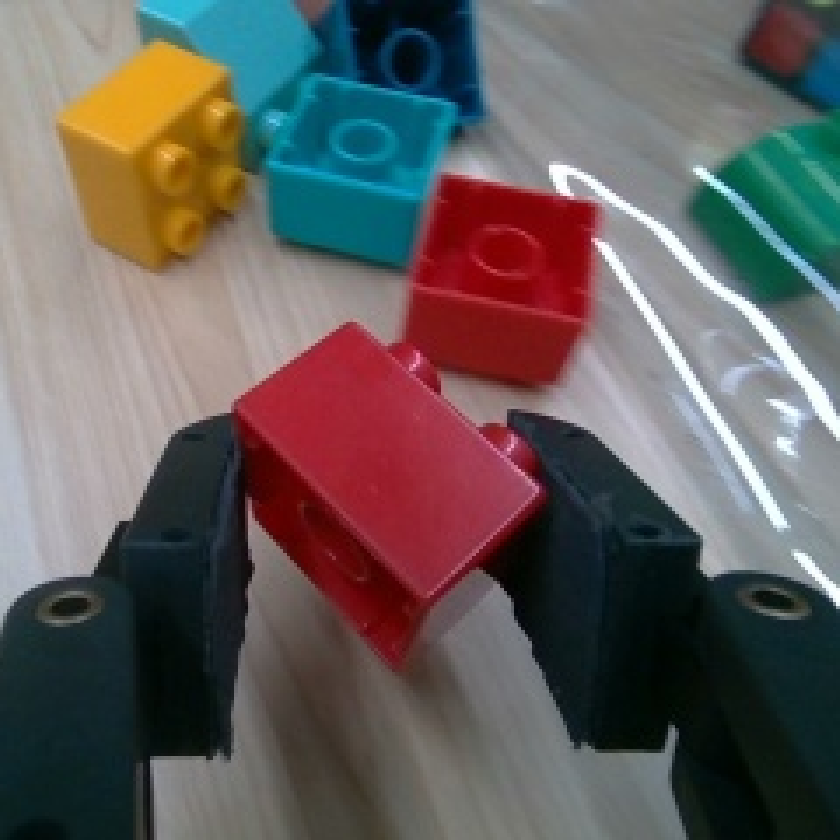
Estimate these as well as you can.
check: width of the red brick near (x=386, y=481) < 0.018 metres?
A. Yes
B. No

B

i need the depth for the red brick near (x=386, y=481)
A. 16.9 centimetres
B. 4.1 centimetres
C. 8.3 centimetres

C

